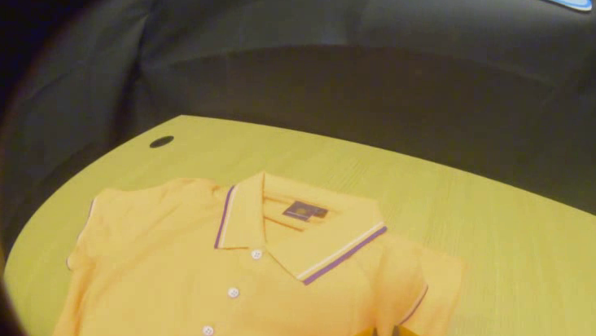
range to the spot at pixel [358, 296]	16.6cm.
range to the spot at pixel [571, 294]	10.8cm.
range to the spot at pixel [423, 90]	32.9cm.
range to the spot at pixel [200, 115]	60.7cm.
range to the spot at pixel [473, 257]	18.1cm.
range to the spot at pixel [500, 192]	27.4cm.
